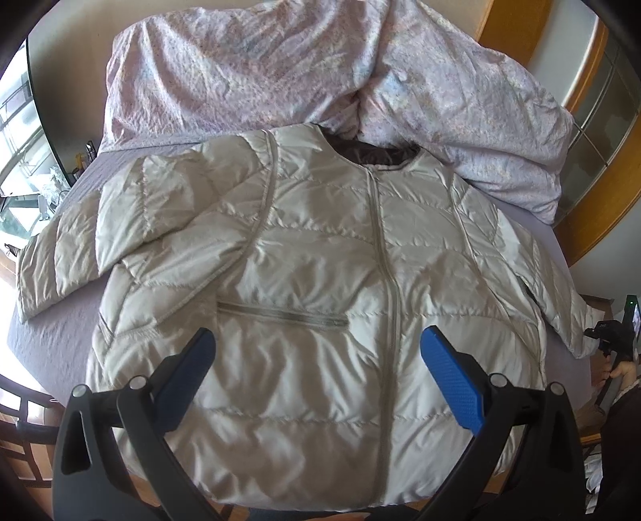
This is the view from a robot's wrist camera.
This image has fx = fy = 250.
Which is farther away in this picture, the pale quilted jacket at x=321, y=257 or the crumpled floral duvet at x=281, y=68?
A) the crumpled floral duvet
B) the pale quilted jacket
A)
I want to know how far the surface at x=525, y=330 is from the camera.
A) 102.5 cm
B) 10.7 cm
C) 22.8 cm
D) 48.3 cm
C)
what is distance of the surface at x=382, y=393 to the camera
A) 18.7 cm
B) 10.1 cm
A)
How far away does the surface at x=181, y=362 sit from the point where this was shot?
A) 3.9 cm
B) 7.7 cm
B)
